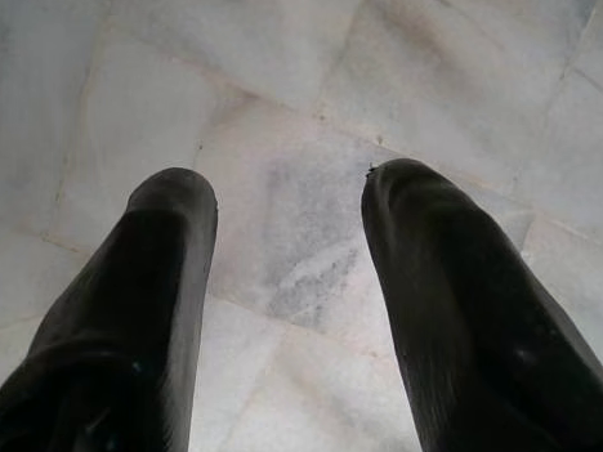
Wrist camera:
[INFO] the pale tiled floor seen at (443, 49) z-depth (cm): 68.5
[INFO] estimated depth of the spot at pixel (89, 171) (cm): 62.0
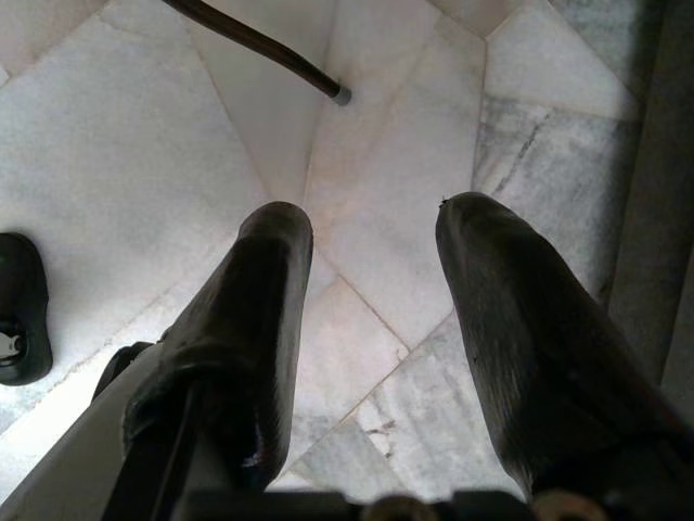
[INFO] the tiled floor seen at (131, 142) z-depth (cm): 59.1
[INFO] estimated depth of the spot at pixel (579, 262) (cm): 70.8
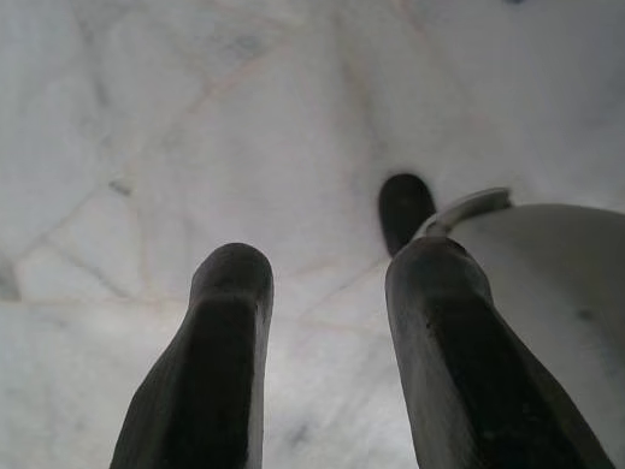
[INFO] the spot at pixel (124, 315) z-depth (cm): 66.1
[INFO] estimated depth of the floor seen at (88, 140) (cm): 64.0
